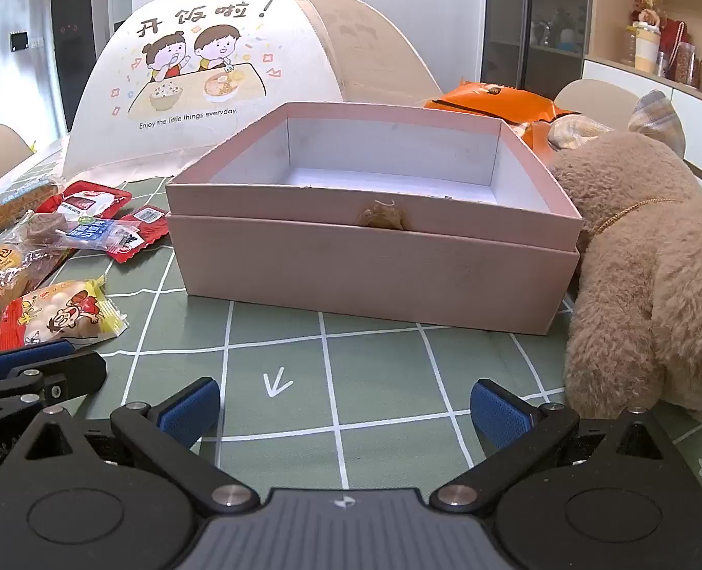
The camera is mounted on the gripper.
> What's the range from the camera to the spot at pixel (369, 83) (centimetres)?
About 45.5 cm.
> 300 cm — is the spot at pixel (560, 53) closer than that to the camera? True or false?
True.
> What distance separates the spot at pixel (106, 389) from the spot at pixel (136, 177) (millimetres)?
About 292 mm.
